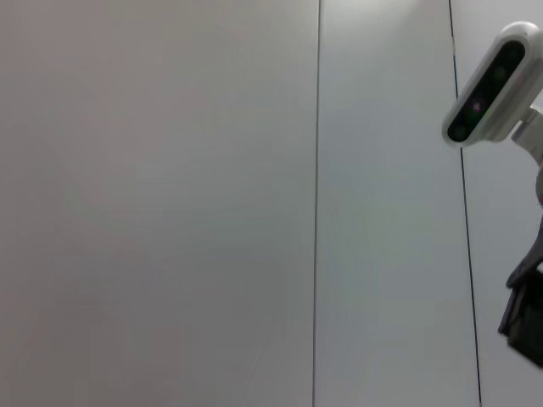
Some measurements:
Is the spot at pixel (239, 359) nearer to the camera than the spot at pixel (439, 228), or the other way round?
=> The spot at pixel (239, 359).
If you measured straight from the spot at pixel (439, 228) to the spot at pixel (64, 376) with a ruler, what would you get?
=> 66.2cm.
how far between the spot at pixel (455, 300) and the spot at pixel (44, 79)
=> 71.9cm.
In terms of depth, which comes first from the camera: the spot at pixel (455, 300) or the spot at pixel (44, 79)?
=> The spot at pixel (44, 79).
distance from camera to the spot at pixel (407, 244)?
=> 81.2cm.
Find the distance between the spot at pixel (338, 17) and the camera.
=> 79.9cm.
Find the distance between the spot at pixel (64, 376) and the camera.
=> 42.9cm.
